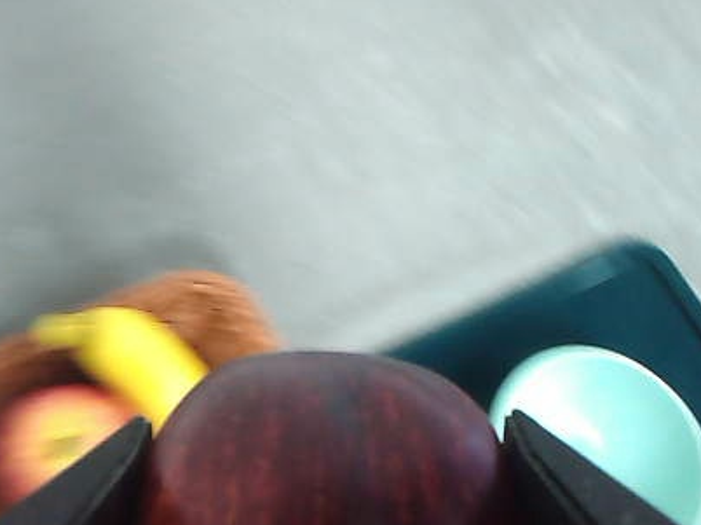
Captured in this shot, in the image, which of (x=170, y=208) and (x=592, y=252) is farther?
(x=592, y=252)

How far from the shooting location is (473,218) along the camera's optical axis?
1.811 feet

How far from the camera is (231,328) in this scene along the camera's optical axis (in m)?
0.43

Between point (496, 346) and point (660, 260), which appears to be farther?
point (660, 260)

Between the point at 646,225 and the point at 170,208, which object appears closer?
the point at 170,208

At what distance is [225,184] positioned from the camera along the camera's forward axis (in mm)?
535

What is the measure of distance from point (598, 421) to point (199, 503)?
17.24 inches

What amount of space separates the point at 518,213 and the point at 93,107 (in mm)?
306

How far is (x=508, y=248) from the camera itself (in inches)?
21.55

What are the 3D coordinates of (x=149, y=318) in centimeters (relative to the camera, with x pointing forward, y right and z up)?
(41.4, -10.6, -2.9)

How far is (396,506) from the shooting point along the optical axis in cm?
8.9

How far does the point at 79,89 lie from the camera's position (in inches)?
21.54

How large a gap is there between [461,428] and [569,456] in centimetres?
1.5

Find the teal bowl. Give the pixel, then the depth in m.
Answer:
[605, 431], 0.490 m

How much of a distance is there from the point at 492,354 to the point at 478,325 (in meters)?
0.02

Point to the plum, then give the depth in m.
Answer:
(337, 524), 0.087 m

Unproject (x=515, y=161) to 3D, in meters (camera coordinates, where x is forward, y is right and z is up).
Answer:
(0.577, 0.120, 0.074)

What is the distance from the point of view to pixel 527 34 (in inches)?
24.59

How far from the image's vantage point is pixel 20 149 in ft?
1.72
